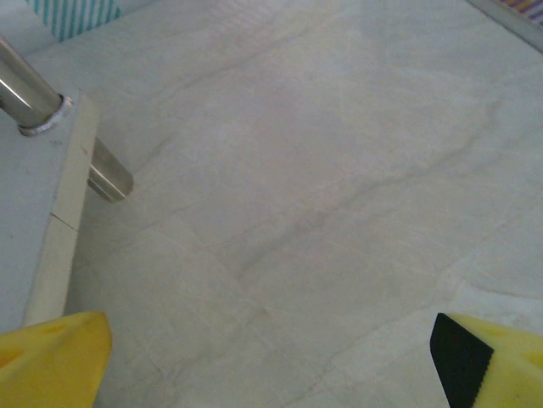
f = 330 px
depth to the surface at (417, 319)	13.7cm
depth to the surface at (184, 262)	18.1cm
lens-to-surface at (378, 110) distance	20.7cm
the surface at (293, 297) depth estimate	15.5cm
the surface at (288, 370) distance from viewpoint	13.9cm
